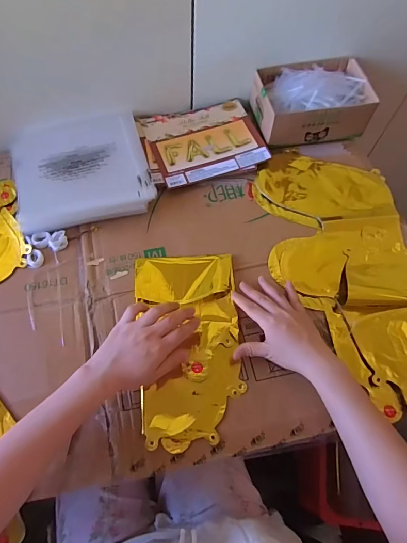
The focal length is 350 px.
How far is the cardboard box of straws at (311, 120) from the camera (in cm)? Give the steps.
Edges: (251, 110), (376, 94)
True span ≈ 22.4 cm
Span in the image = √((376 - 251)² + (110 - 94)²) = 126 px
Depth = focal length · true span / span in the image = 350 · 22.4 / 126 = 62.2 cm
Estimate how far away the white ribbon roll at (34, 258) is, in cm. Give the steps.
Edges: (35, 248), (35, 269)
True span ≈ 3.1 cm
Span in the image = 269 - 248 = 21 px
Depth = focal length · true span / span in the image = 350 · 3.1 / 21 = 51.7 cm
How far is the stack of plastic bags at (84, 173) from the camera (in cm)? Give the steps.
Edges: (16, 187), (146, 160)
True span ≈ 22.4 cm
Span in the image = √((146 - 16)² + (187 - 160)²) = 133 px
Depth = focal length · true span / span in the image = 350 · 22.4 / 133 = 58.9 cm
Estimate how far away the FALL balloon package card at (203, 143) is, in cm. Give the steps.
Edges: (145, 156), (256, 127)
True span ≈ 20.6 cm
Span in the image = √((256 - 145)² + (156 - 127)²) = 115 px
Depth = focal length · true span / span in the image = 350 · 20.6 / 115 = 62.7 cm
